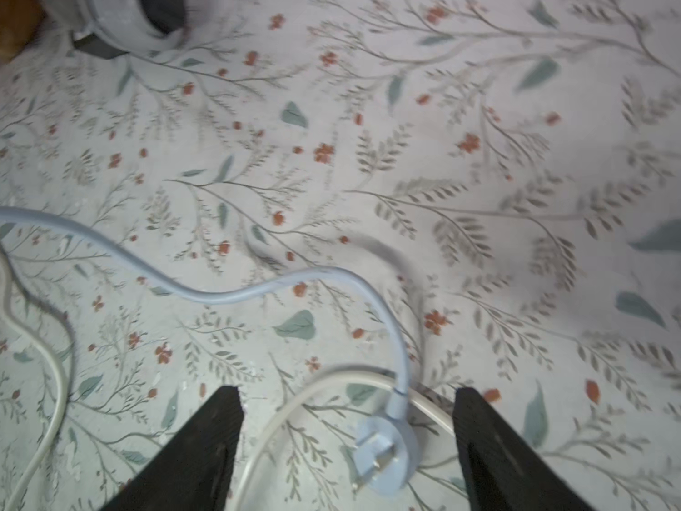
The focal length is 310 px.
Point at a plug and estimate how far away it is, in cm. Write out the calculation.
Position in the image: (387, 457)
Edges: (353, 452), (420, 456)
Span in the image = sqrt((420 - 353)^2 + (456 - 452)^2) = 67 px
Physical span: about 4.0 cm
Depth = focal length * physical span / span in the image = 310 * 4.0 / 67 = 18.5 cm
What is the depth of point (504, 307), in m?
0.184
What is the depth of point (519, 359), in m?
0.176
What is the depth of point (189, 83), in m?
0.311
